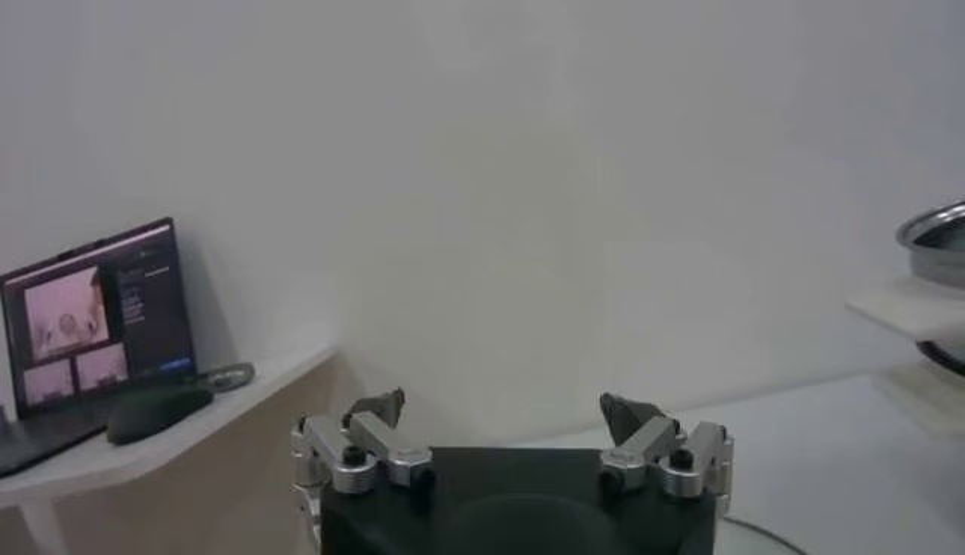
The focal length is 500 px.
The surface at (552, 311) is 0.16m above the table.
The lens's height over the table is 0.32m.
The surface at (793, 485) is 0.00m above the table.
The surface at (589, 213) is 0.28m above the table.
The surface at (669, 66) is 0.42m above the table.
